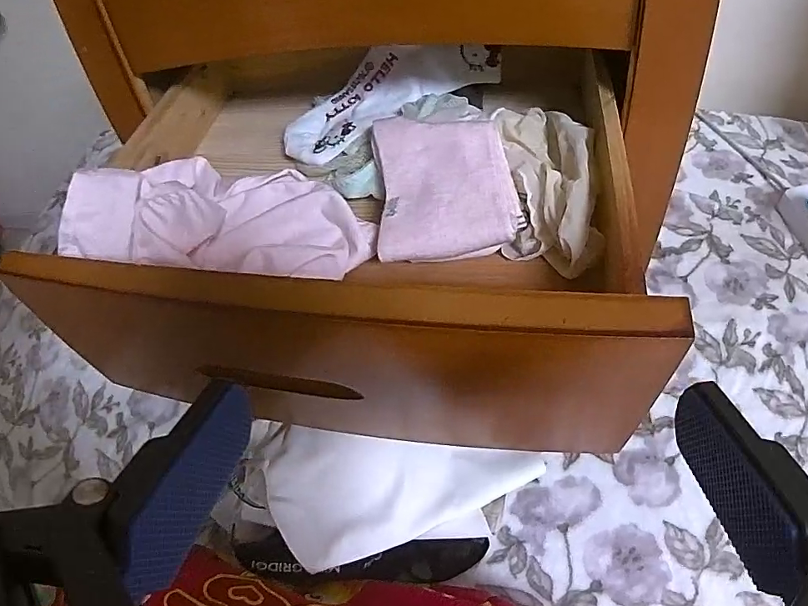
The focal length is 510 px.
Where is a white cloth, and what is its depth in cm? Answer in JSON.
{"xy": [396, 75], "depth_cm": 39.8}
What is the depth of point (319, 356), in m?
0.21
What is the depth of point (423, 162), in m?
0.31
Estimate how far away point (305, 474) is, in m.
0.30
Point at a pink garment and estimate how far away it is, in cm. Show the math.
Location: (451, 199)
Endpoints: (385, 190), (513, 184)
Size in pixels = sqrt((513 - 385)**2 + (190 - 184)**2) = 128 px
Physical size ~ 7.9 cm
Distance from the camera = focal length * physical size / size in pixels = 510 * 7.9 / 128 = 31.5 cm
